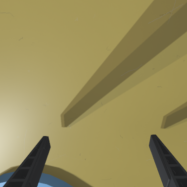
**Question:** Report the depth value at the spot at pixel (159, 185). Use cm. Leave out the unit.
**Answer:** 16.3

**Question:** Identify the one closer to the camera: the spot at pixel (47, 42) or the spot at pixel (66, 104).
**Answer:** spot at pixel (47, 42)

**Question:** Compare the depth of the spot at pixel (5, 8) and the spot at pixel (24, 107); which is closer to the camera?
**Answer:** spot at pixel (5, 8)

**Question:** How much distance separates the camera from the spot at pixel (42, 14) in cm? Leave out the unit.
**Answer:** 9.7

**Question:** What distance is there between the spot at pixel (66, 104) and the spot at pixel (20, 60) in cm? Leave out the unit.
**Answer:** 4.4

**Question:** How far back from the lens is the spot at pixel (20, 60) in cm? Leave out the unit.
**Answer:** 11.0

